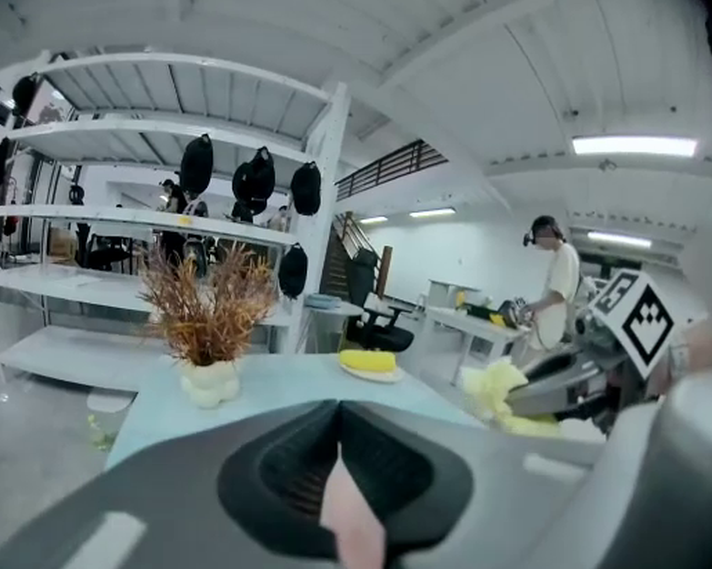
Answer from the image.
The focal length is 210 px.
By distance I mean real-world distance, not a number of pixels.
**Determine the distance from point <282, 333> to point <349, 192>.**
About 18 feet

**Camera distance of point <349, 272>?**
About 5 feet

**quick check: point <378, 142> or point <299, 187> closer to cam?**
Point <299, 187>

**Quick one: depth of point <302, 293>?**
About 3 feet

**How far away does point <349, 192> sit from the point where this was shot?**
About 19 feet

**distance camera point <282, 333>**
About 4 feet

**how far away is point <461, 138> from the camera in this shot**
About 7 feet

